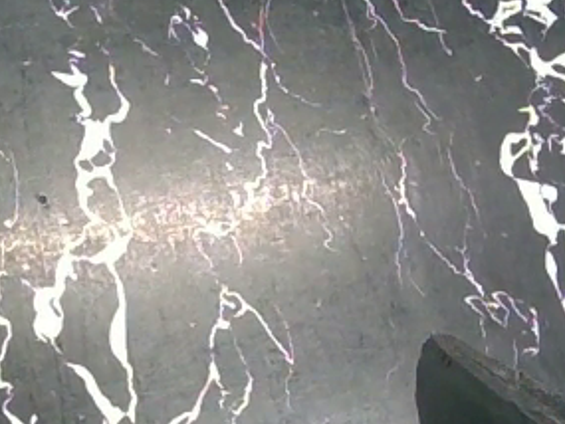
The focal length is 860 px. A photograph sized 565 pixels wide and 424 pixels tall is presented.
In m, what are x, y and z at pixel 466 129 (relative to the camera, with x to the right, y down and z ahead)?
(0.079, -0.036, 0.391)

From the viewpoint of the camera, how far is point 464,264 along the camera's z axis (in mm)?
378

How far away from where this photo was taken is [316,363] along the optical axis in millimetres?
348

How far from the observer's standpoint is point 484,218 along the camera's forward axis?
0.385 meters

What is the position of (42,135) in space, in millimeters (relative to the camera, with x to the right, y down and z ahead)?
(-95, -30, 330)

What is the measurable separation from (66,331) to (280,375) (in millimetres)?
87

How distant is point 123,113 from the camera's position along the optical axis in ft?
1.124

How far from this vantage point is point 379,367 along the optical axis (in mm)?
356

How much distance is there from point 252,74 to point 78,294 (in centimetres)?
11.8

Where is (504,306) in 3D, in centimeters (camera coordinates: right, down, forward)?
(9.3, 4.1, 38.0)

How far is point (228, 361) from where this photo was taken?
0.336 m

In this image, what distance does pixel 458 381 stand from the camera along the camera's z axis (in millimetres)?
132

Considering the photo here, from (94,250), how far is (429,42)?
0.177 metres

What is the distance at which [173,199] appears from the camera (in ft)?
1.123

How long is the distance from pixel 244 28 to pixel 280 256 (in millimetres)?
98

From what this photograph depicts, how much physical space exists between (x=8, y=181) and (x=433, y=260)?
17.9cm

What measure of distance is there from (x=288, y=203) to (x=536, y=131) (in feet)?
0.405

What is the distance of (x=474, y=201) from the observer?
15.18 inches
